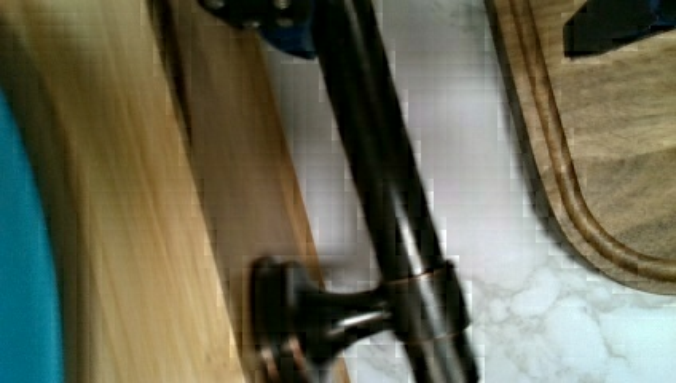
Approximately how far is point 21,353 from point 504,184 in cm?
19.6

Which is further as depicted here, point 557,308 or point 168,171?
point 557,308

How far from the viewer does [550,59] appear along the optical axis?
0.706 ft

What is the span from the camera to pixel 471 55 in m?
0.232

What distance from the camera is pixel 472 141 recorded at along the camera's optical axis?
9.14 inches

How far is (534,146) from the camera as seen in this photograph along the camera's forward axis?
21.5cm

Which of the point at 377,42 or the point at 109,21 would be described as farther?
the point at 377,42

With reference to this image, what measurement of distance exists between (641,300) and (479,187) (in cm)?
8.9

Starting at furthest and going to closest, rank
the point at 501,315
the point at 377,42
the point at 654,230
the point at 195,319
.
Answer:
the point at 501,315
the point at 654,230
the point at 377,42
the point at 195,319

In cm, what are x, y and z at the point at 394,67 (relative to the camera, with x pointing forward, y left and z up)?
(23.6, -2.4, 5.7)

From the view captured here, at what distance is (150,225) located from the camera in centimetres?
11.2

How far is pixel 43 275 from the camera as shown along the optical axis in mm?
92

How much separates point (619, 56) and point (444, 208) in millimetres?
99

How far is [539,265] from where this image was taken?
230 mm

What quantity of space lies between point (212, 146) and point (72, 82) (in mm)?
35

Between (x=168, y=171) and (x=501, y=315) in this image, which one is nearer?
(x=168, y=171)

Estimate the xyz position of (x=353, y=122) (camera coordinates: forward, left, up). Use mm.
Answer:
(136, -2, 18)

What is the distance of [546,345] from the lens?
0.754ft

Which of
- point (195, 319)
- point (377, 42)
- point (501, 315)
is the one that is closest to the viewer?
point (195, 319)

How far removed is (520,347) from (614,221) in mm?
72

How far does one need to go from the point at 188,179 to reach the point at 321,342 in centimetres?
6.0

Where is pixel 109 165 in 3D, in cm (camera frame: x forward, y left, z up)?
(11.3, 5.4, 0.5)

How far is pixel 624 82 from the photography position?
0.212 metres
